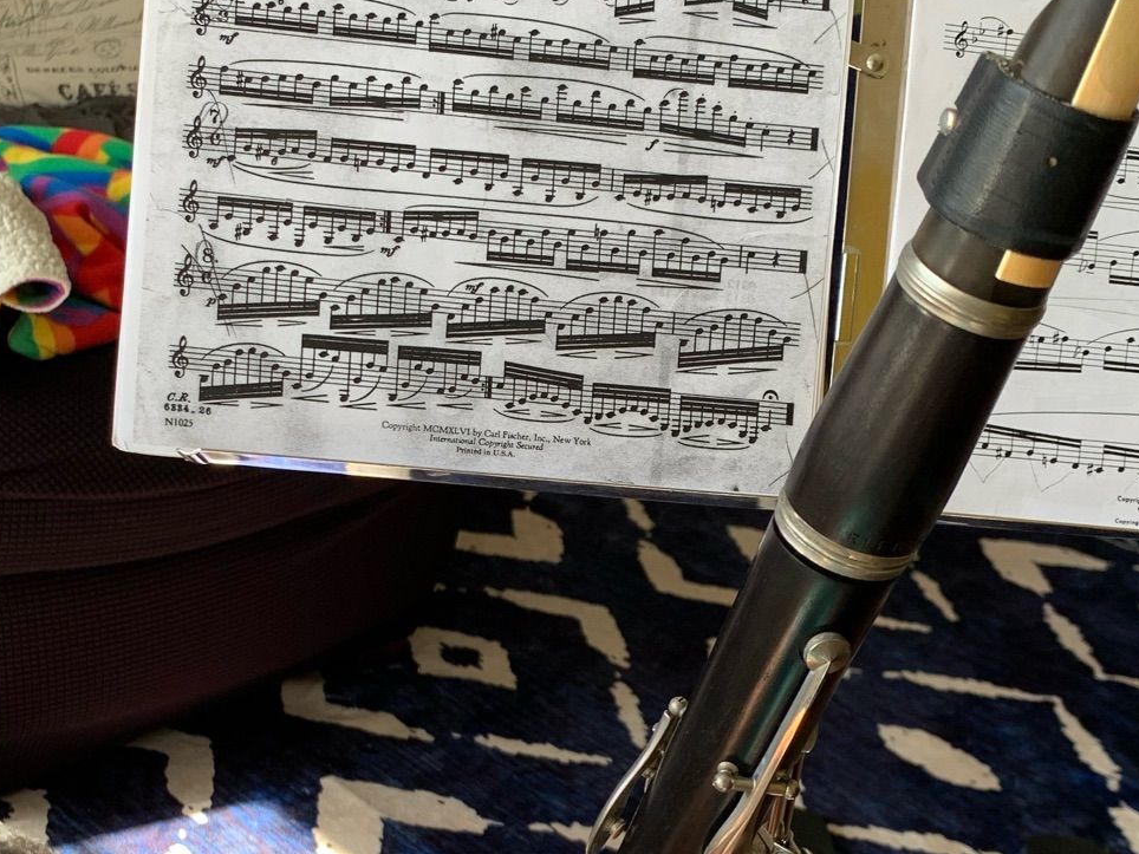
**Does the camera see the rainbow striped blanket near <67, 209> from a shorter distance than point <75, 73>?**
yep

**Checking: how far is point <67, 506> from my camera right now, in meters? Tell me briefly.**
The depth of point <67, 506> is 1.87 m.

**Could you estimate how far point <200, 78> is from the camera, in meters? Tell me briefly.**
Point <200, 78> appears at a camera distance of 1.30 m.

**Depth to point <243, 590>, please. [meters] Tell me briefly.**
From the viewpoint of this photo, point <243, 590> is 2.07 m away.

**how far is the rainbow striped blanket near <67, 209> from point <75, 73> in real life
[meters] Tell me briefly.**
The estimated distance from the rainbow striped blanket near <67, 209> to point <75, 73> is 0.82 m.

